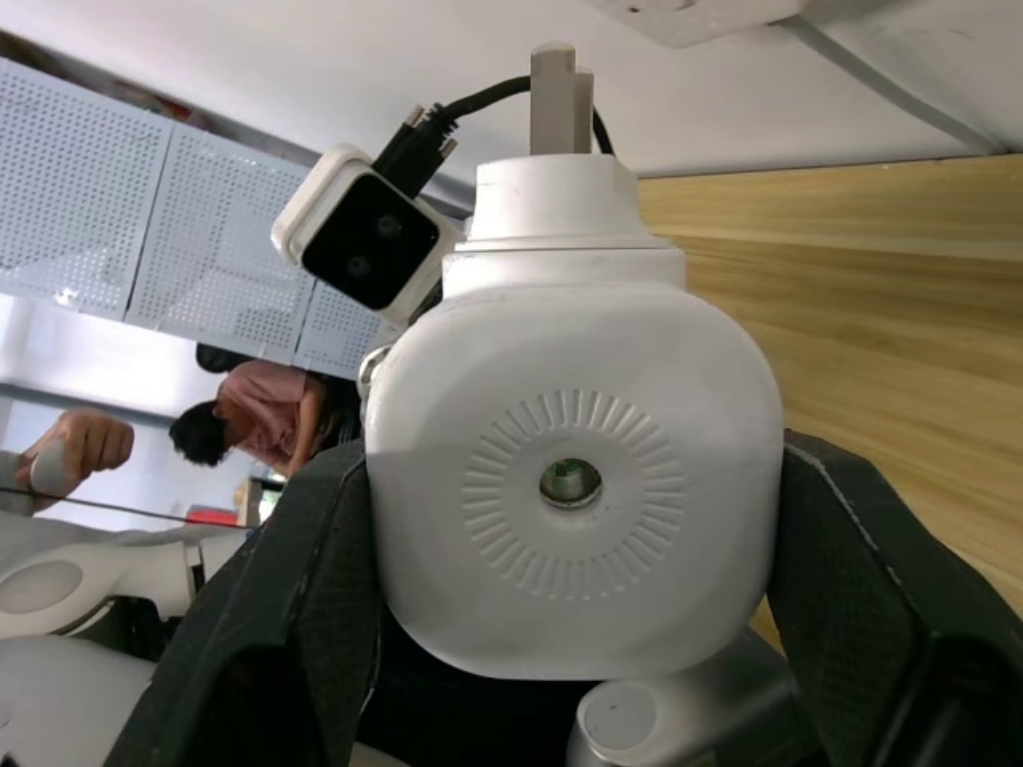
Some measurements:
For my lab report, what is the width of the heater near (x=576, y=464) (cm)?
5.5
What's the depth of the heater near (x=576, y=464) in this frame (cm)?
8.6
